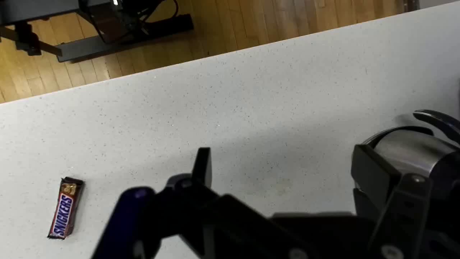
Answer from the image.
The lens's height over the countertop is 51 cm.
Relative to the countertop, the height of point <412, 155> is 10 cm.
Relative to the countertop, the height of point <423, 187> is 43 cm.
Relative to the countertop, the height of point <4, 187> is 0 cm.
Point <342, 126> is 0 cm above the countertop.
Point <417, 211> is 44 cm above the countertop.
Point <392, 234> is 45 cm above the countertop.
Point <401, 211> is 44 cm above the countertop.
